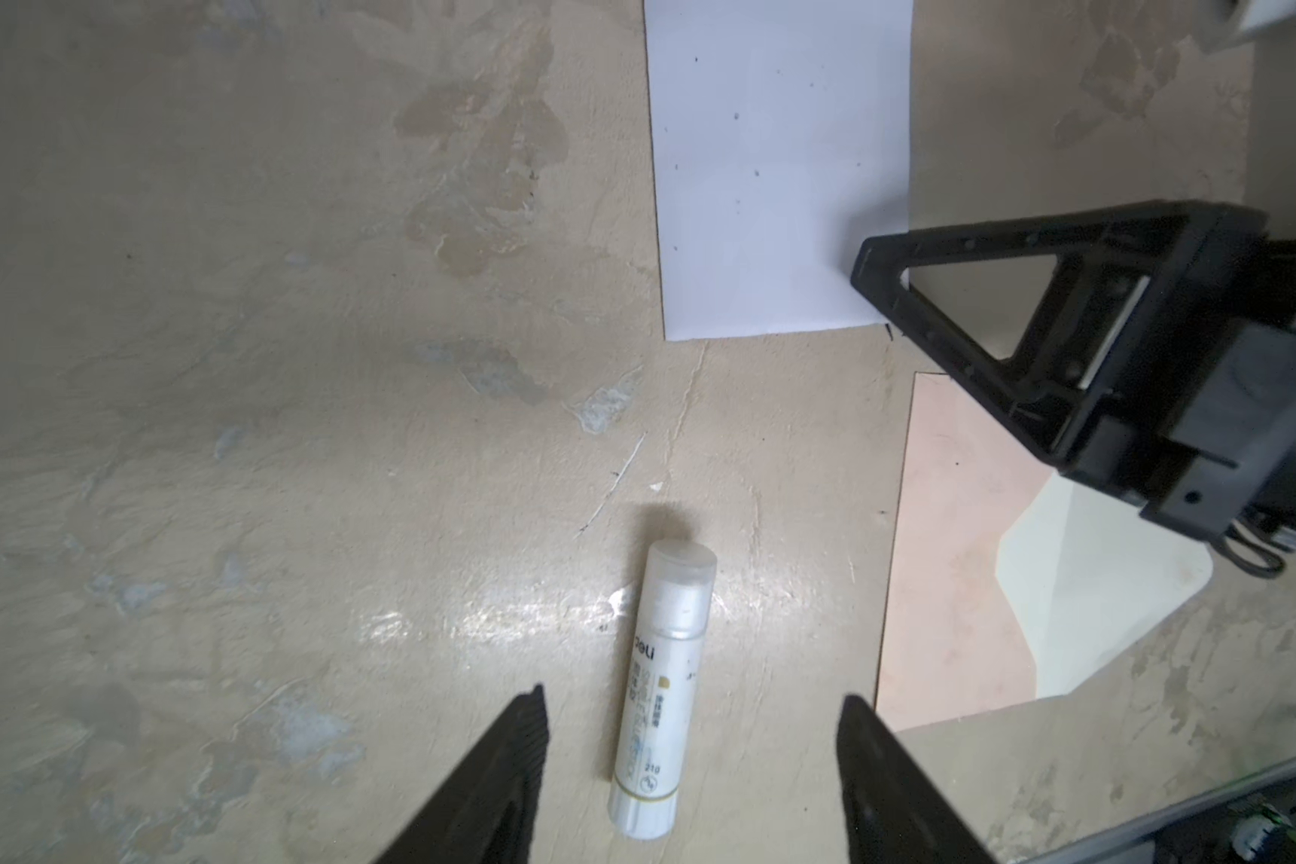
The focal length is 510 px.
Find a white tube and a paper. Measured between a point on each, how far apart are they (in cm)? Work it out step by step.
White tube: pixel (678, 581), depth: about 17.7 cm
Paper: pixel (779, 80), depth: about 17.1 cm
Gap across the image: about 16.3 cm
Depth gap = 17.7 - 17.1 = 0.6 cm
Distance = sqrt(gap across the image^2 + depth gap^2) = sqrt(16.3^2 + 0.6^2) = 16.3 cm
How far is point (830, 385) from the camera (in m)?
0.210
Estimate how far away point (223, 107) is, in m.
0.135
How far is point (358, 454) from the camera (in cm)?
15.7
